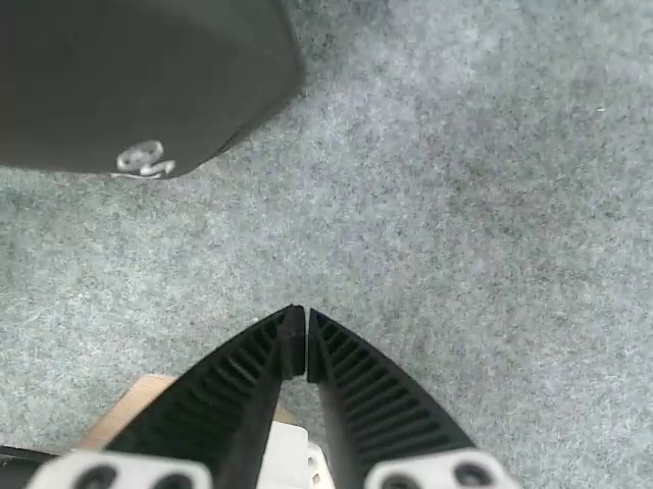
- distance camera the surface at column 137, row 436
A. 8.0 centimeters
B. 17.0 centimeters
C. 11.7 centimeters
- A
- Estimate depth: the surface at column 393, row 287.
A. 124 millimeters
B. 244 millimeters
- B
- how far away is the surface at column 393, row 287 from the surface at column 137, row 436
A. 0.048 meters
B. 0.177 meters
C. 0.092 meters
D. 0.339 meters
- B
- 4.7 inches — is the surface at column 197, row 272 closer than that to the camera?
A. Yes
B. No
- B
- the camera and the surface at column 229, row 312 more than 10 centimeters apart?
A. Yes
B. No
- A
